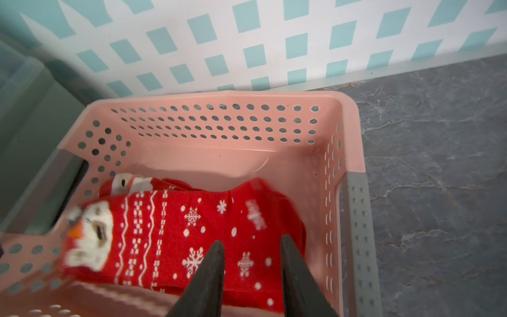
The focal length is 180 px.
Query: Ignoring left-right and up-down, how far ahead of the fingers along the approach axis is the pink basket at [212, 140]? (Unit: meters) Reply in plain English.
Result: The forward distance from the fingertips along the gripper's axis to the pink basket at [212, 140] is 0.162 meters.
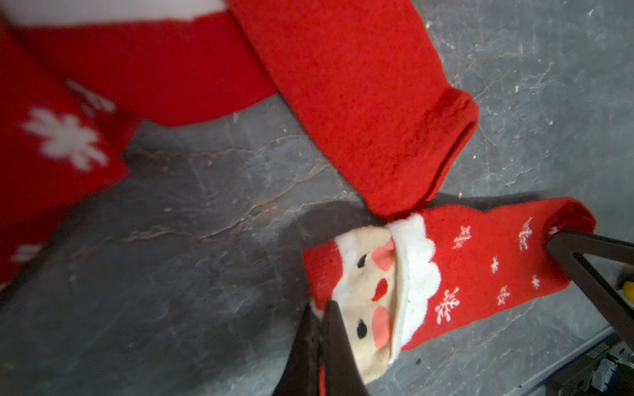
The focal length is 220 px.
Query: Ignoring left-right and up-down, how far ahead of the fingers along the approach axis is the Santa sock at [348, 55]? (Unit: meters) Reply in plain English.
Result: The forward distance from the fingertips along the gripper's axis to the Santa sock at [348, 55] is 0.048 meters.
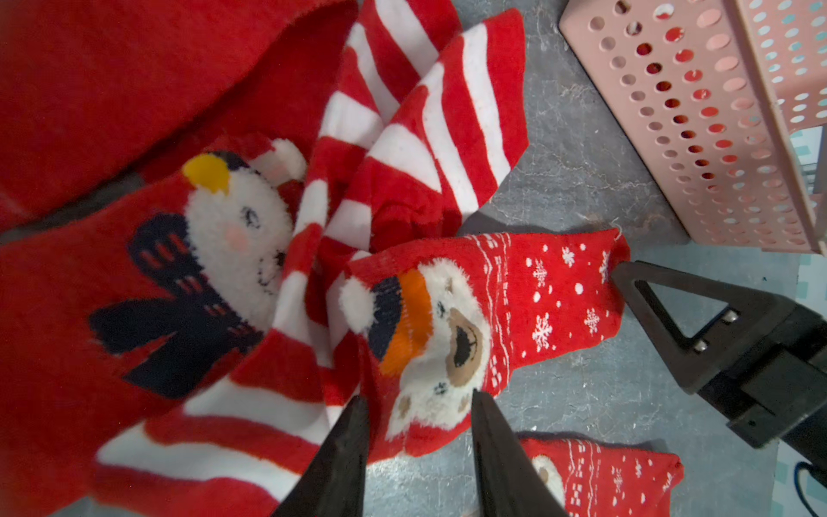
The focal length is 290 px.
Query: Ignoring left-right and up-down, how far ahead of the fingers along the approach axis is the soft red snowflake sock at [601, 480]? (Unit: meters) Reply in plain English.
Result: The forward distance from the fingertips along the gripper's axis to the soft red snowflake sock at [601, 480] is 0.060 meters.
